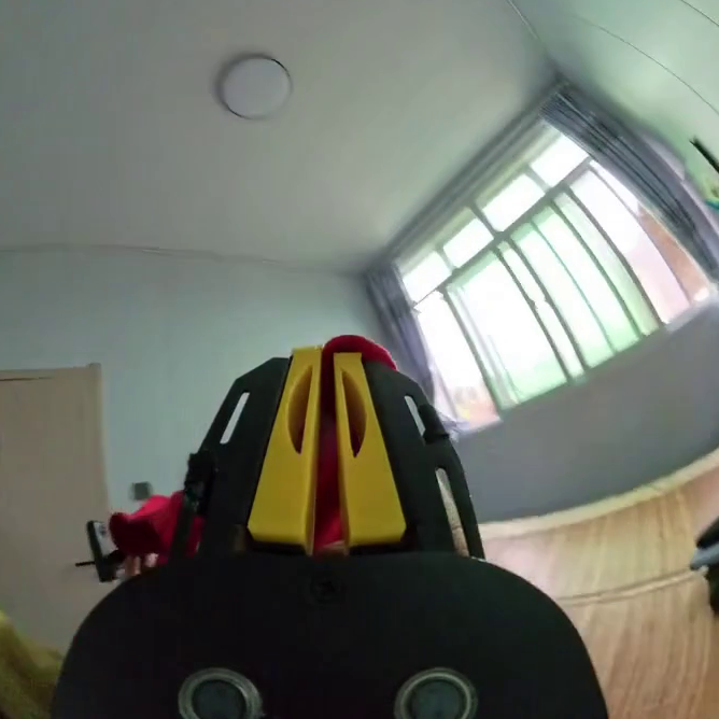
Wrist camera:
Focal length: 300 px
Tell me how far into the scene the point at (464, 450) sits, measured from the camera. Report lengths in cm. 291.5 cm
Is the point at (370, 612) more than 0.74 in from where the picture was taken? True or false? true
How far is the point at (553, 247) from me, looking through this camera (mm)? 2363 mm
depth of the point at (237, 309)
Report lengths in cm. 278.7 cm
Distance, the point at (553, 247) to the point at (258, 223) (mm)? 2822 mm
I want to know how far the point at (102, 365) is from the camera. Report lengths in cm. 185.7 cm
